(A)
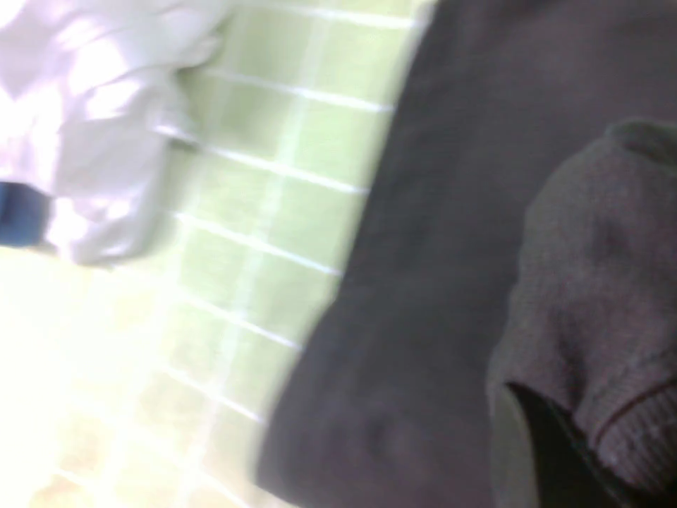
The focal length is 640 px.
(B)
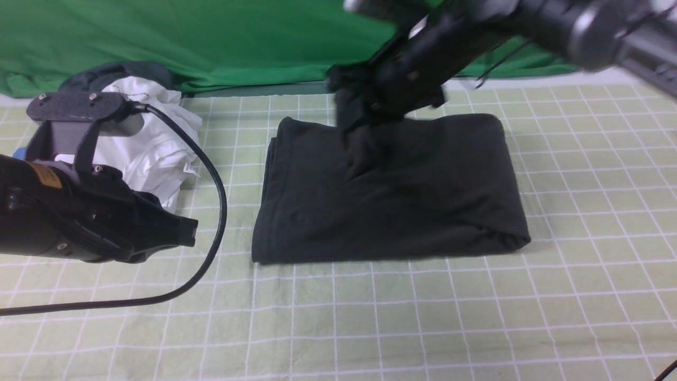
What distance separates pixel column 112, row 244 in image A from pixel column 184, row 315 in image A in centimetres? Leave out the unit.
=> 6.4
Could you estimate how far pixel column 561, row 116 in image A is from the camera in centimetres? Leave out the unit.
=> 24.1
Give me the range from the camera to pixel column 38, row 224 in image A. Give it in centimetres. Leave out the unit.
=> 38.0
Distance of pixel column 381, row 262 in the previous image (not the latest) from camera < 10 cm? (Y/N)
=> N
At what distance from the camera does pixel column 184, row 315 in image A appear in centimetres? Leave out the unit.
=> 32.5
